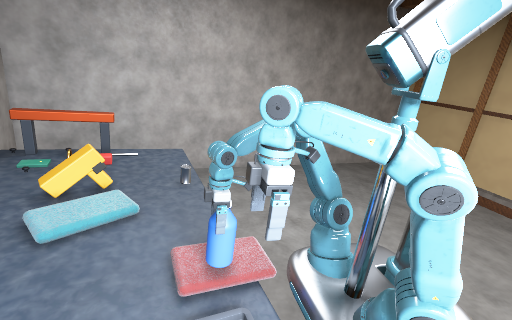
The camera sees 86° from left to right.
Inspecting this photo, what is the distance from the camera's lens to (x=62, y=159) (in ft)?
5.56

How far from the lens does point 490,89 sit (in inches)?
155.89

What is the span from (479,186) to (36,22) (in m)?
6.07

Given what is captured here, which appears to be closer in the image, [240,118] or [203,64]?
[203,64]

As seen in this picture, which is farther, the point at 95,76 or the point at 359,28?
the point at 359,28

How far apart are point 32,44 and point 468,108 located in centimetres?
581.0

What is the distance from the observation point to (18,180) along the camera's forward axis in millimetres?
1382

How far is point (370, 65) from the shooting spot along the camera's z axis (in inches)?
187.01

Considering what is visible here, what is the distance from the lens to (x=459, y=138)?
4.38 m

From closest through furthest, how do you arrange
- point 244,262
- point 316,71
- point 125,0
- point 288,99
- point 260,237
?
point 288,99
point 244,262
point 260,237
point 125,0
point 316,71

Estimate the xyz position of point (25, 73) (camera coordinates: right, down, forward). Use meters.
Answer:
(-2.460, -0.923, 2.923)

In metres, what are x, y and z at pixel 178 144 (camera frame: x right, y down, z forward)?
(-1.092, -0.218, 3.860)

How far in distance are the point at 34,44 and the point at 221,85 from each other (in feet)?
6.82

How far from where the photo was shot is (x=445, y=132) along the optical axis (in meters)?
4.57

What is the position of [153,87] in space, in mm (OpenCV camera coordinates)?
(-1301, -920, 3476)

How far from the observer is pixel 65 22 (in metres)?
2.91

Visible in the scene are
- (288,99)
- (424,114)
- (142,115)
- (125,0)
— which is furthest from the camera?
(424,114)

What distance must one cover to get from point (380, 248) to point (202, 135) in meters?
3.23

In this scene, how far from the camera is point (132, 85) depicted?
3373mm

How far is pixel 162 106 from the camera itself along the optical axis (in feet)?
11.81

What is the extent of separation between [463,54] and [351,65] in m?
1.69

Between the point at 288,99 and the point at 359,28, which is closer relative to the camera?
the point at 288,99

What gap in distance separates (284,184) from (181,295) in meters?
0.58
